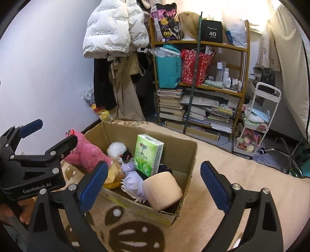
I want to know how far the peach cushion at pixel (162, 191) is from the camera. In mm, please. Just the number.
Answer: 144
Tell me the distance from the camera to the lilac plush at pixel (133, 180). In mm, please. Just the number.
Answer: 214
Which would the camera see as farther away: the spot at pixel (165, 198) or the white fluffy toy at pixel (116, 149)?
Answer: white fluffy toy at pixel (116, 149)
